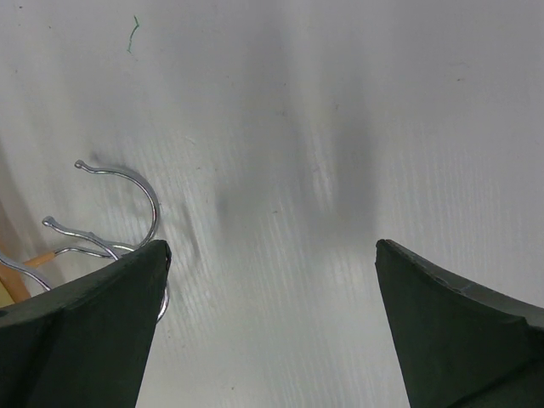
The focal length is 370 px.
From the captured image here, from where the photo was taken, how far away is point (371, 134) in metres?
0.18

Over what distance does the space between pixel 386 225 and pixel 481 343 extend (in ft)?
0.40

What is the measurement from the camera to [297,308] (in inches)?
8.04

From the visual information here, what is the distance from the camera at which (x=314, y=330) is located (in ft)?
0.68

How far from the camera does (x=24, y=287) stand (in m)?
0.20

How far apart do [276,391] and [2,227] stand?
17.9 cm

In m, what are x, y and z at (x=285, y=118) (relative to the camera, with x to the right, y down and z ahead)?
(0.007, -0.043, 0.184)

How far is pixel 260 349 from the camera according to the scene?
210 millimetres

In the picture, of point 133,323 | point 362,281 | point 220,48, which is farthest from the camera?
point 362,281

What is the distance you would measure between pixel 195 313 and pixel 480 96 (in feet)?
0.61

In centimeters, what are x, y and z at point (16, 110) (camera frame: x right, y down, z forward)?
(-13.0, -4.7, 18.7)

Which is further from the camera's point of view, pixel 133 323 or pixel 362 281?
pixel 362 281

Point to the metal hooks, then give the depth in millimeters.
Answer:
(153,205), 194 millimeters

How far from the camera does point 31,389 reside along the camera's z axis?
0.07 m

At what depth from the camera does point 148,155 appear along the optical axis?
0.19 metres

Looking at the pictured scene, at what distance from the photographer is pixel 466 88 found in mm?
179

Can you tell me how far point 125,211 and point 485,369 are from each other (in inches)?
6.89
